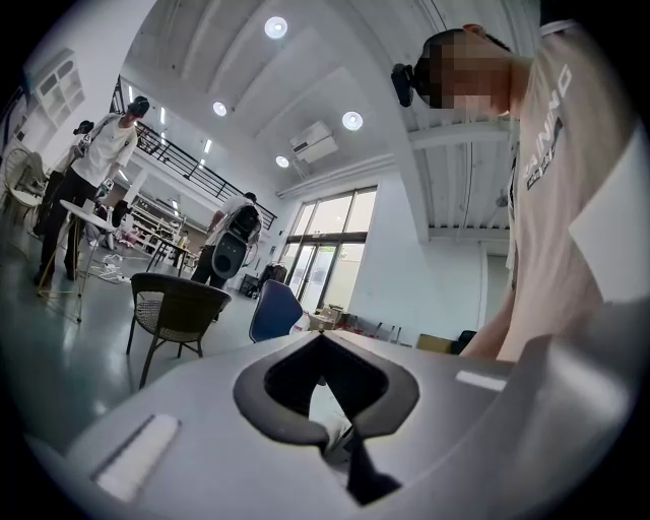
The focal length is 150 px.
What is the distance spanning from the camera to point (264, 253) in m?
5.989

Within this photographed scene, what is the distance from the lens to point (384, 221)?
343.6 centimetres

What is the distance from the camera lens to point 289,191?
240.80 inches

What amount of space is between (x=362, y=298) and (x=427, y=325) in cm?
132.7

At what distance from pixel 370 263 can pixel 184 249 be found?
4.111 metres

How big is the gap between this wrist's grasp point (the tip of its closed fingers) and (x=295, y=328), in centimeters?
264.8

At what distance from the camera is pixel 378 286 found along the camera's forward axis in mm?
2947

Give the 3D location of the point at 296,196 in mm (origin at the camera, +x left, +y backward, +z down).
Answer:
(1156, -6321, -2657)

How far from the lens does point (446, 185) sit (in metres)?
1.643

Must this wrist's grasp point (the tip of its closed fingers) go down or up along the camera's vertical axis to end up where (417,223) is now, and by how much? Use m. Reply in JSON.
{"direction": "up", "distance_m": 0.612}

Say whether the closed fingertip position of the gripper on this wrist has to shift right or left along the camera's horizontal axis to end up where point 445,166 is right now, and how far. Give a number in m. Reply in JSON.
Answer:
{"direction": "right", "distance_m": 1.481}

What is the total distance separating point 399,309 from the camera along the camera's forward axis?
2539 mm

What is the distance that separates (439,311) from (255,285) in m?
5.472

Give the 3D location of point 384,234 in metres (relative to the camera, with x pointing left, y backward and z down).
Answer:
(-1.397, -3.319, -0.539)

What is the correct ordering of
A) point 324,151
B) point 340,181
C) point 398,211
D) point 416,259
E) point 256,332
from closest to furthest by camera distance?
point 256,332, point 416,259, point 398,211, point 324,151, point 340,181

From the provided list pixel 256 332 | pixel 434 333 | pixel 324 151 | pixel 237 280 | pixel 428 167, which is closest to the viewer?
pixel 256 332

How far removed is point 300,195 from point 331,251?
3.206m

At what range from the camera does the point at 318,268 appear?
4.508 metres

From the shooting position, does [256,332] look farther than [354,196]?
No

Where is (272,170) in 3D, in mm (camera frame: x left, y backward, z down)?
(2196, -6024, -3855)

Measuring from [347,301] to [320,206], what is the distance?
3732 millimetres

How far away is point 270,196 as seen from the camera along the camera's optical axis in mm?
6238

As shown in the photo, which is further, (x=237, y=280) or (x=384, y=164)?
(x=237, y=280)

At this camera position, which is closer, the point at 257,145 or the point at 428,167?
the point at 428,167

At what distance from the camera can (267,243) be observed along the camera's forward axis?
6.157 m

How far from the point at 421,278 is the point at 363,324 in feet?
4.444

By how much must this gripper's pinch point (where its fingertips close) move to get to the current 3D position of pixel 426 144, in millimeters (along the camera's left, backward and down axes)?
(-1004, -1021, -1165)
